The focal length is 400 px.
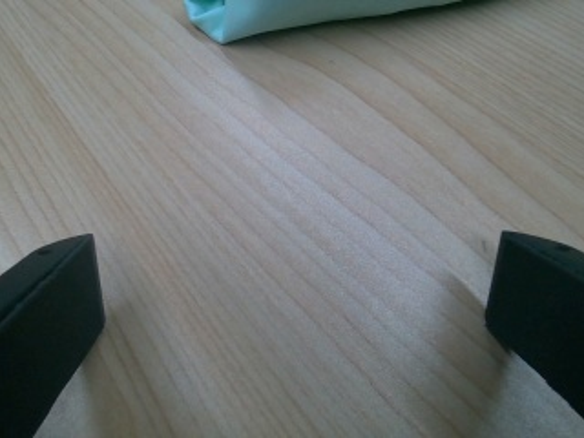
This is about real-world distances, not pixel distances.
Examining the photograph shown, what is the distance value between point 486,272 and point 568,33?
103 millimetres

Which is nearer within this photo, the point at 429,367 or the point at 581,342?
the point at 581,342

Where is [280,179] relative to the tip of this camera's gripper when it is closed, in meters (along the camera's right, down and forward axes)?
(-0.002, -0.020, 0.001)

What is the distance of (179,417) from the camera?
0.084 metres

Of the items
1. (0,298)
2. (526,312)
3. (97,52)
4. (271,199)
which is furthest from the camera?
(97,52)

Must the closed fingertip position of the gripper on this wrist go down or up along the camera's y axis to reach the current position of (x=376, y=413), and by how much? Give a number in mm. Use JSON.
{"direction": "down", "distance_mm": 34}

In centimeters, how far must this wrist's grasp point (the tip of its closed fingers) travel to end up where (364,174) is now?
3.1

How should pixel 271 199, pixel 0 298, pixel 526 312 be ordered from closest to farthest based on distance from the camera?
pixel 0 298
pixel 526 312
pixel 271 199

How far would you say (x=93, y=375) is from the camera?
0.086 m

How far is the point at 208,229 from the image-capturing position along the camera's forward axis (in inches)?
4.12

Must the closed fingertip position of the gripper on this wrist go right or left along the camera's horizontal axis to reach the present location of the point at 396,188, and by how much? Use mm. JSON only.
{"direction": "right", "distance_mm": 31}

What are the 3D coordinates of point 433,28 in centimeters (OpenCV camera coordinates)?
(5.0, -6.8, 14.7)

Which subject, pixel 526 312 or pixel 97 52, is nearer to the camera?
pixel 526 312

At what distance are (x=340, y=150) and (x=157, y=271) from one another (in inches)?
2.45

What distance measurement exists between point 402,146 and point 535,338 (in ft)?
0.207

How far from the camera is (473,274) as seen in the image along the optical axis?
0.104 metres

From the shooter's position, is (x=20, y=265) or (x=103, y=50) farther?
(x=103, y=50)

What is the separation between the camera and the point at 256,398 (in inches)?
3.42

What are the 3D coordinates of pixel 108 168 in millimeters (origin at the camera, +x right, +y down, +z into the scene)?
(-54, -15, 111)

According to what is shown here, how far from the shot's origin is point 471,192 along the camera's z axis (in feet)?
0.380

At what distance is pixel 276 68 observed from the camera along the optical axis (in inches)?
5.24

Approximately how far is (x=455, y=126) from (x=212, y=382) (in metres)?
0.102

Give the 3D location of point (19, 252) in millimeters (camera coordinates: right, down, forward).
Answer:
(-72, 9, 97)

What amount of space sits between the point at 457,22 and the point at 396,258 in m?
0.098

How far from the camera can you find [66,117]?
118 mm

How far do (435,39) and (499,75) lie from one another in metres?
0.025

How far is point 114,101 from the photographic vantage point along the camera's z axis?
0.122m
